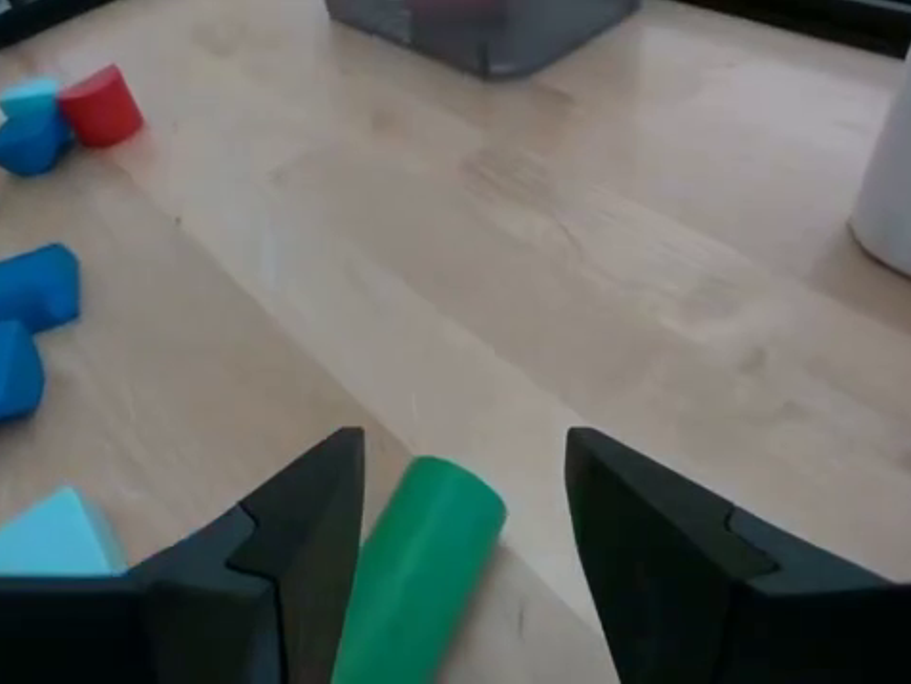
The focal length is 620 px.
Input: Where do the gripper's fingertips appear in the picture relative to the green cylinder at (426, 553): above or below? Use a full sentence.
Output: The gripper's fingertips appear above the green cylinder at (426, 553) in the picture.
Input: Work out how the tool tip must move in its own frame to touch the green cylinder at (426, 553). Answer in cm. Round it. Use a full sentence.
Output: Measured from the fingertips in the gripper's frame, the green cylinder at (426, 553) lies 1 centimetre to the left, 4 centimetres down and 2 centimetres forward.
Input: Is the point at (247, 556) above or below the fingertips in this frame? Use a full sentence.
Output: The point at (247, 556) appears below the fingertips in the frame.
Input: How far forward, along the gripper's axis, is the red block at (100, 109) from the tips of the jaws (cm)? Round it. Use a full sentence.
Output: The approach-axis offset between the TCP and the red block at (100, 109) is 26 centimetres.
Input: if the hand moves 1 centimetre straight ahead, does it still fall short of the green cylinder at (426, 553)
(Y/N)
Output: Y
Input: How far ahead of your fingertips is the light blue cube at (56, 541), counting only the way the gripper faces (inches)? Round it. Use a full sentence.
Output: The forward distance from the fingertips along the gripper's pointing direction to the light blue cube at (56, 541) is 2 inches.
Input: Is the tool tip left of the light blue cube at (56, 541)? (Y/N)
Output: N
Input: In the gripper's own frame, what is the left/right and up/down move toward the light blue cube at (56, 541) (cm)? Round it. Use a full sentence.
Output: The sideways and vertical offset from the gripper's axis to the light blue cube at (56, 541) is 11 centimetres to the left and 6 centimetres down.
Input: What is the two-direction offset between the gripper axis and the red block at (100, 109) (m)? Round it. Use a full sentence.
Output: To line the gripper up with the red block at (100, 109) in its own frame, it should move 0.18 metres to the left and 0.06 metres up.
